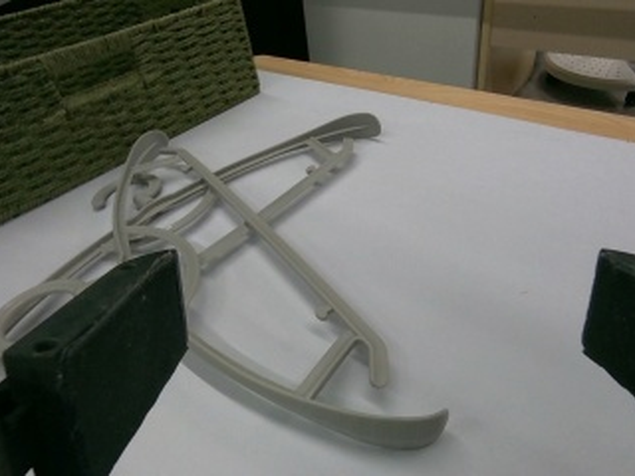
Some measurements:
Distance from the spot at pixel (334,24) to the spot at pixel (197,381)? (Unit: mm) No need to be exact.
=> 1715 mm.
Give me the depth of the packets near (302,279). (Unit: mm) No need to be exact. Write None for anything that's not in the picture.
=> None
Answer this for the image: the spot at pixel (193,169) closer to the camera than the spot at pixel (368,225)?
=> No.
